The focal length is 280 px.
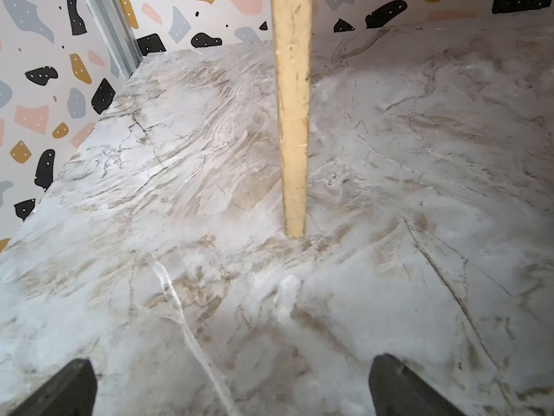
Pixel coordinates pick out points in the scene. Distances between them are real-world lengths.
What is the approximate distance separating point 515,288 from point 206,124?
0.273 m

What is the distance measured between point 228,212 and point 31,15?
326 millimetres

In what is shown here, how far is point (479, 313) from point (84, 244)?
0.275 metres

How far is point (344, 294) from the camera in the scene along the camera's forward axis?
182mm

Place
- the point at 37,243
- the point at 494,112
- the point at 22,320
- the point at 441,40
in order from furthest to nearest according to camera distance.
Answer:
the point at 441,40
the point at 494,112
the point at 37,243
the point at 22,320

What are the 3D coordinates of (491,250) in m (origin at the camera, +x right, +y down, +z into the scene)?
(0.128, 0.025, 0.195)

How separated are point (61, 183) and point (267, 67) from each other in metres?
0.270

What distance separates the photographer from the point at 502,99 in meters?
0.280

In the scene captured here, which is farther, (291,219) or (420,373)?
(291,219)

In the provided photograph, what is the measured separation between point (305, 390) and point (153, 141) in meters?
0.258

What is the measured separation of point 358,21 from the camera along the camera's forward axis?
1.262 feet

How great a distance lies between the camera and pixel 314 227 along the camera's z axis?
0.696ft

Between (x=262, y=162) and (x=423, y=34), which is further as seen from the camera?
(x=423, y=34)

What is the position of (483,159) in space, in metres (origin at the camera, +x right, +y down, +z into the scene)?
(0.152, -0.034, 0.240)

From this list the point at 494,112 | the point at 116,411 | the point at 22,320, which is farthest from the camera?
the point at 494,112

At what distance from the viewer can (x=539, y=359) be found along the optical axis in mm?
159

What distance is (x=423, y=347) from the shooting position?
16.3 centimetres

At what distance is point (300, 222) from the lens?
19.3 centimetres

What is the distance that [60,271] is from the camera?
0.659 ft

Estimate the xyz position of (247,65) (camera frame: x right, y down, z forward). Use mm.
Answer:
(-41, -174, 370)

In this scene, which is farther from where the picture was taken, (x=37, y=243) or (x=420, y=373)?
(x=37, y=243)

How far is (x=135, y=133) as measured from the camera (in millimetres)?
306

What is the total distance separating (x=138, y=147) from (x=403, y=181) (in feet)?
0.837
